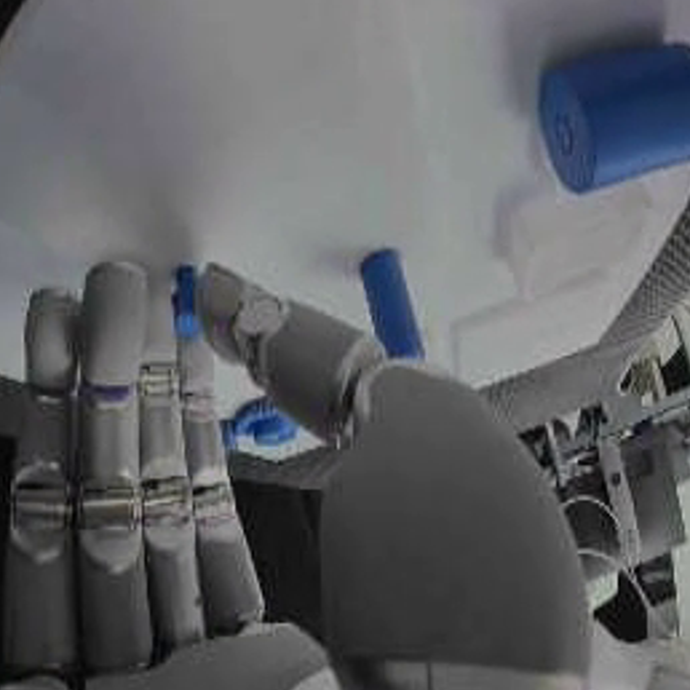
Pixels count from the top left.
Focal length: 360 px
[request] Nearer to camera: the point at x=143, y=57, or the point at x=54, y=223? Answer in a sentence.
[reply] It looks like the point at x=143, y=57 is nearer.
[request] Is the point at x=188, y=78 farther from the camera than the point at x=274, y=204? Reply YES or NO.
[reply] NO
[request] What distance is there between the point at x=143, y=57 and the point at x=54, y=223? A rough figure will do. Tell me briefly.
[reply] approx 57 millimetres
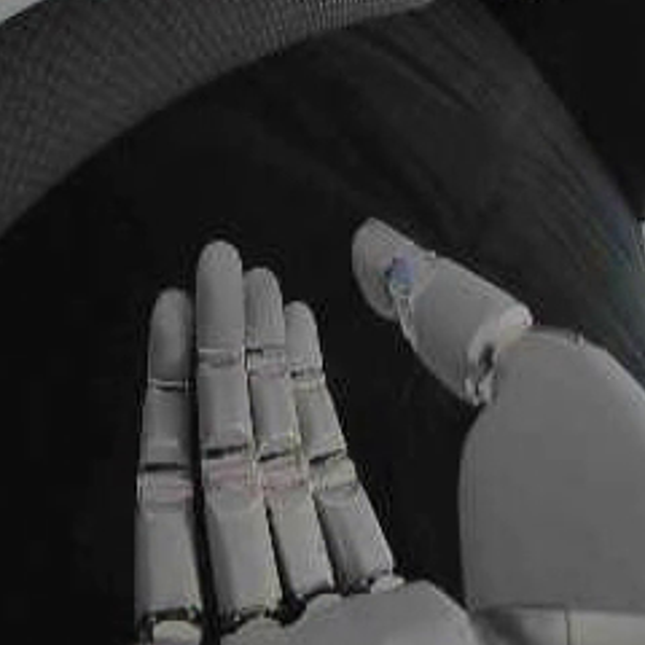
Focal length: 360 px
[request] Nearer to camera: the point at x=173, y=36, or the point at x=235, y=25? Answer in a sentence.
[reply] It looks like the point at x=173, y=36 is nearer.
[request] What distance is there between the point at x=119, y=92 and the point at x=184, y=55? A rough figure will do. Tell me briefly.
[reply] approx 54 millimetres
